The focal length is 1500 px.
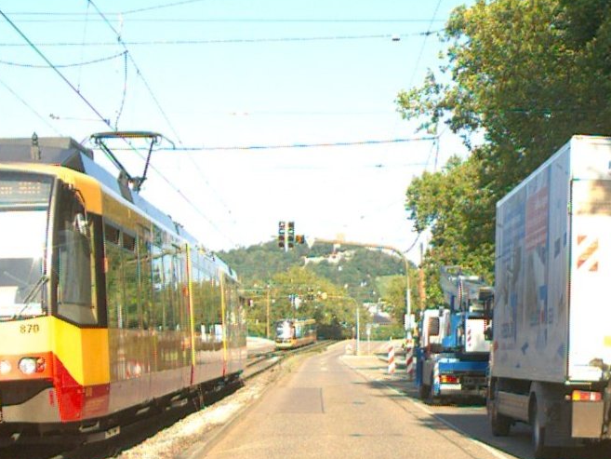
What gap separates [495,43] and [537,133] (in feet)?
9.64

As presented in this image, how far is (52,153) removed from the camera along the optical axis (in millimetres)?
18377

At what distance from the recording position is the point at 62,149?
1871 centimetres

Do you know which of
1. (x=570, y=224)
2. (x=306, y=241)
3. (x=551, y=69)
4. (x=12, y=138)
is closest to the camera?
(x=570, y=224)

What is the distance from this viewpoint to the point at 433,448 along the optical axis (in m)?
20.9

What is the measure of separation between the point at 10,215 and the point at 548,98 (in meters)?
30.1

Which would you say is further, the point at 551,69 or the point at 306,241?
the point at 306,241

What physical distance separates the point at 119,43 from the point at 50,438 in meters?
12.8

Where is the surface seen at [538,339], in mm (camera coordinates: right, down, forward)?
(3097, 1381, 19810)

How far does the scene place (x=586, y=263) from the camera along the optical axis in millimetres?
17480

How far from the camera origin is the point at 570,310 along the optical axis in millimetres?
17366

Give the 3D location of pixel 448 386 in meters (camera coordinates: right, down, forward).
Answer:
(3.54, 3.69, 36.85)

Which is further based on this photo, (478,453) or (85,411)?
(478,453)

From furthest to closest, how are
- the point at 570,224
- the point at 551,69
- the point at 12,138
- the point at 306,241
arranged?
the point at 306,241 > the point at 551,69 > the point at 12,138 > the point at 570,224

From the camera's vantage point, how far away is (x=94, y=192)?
1836cm

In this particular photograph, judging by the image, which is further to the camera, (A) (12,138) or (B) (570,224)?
(A) (12,138)

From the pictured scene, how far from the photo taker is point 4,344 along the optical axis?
1681 centimetres

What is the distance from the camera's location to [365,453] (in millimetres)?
20021

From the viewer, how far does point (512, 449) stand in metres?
21.0

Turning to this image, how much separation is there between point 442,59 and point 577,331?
149 ft

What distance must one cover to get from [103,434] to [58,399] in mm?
2262

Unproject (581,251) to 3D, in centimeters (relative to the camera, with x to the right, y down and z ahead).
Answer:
(324, 25, 1760)

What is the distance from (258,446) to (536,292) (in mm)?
4508
